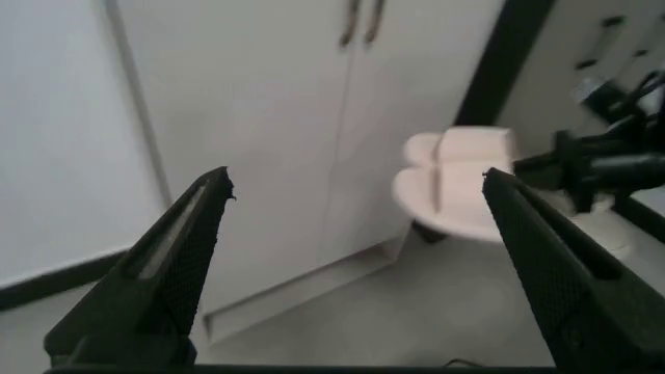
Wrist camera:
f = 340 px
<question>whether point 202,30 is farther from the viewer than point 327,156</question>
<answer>Nope.</answer>
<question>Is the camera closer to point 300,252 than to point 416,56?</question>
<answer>Nope.</answer>
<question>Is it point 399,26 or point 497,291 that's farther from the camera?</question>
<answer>Point 497,291.</answer>
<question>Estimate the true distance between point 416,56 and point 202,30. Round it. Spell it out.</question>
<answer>Twenty-nine centimetres.</answer>
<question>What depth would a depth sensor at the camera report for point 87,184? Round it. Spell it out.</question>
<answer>Fifty-nine centimetres.</answer>
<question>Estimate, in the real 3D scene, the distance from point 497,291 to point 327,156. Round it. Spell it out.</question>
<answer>Seventy centimetres.</answer>
